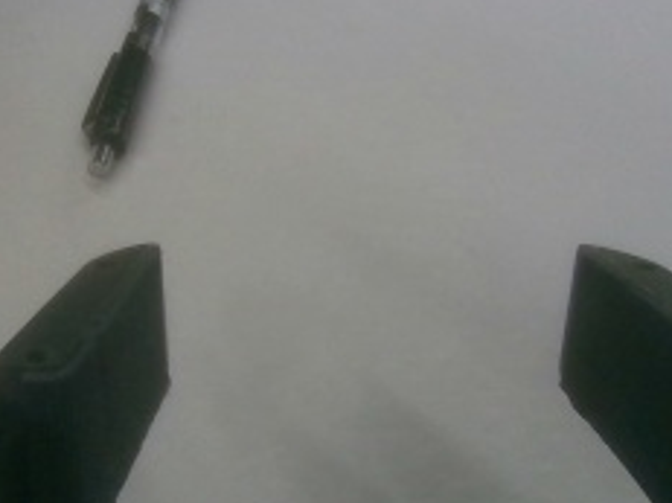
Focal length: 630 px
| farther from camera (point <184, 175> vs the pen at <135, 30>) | the pen at <135, 30> |
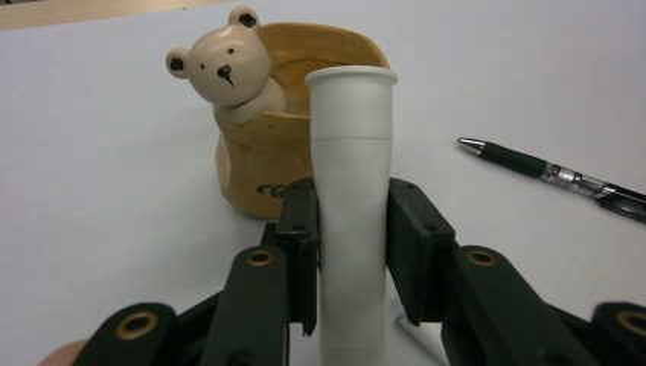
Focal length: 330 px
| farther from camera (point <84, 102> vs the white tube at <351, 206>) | point <84, 102> |
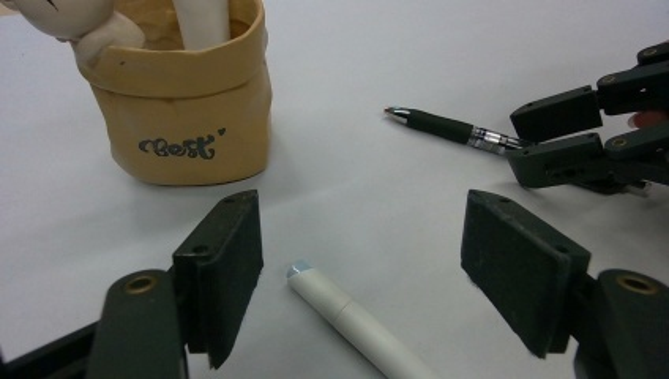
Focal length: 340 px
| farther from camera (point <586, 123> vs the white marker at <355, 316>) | point <586, 123> |
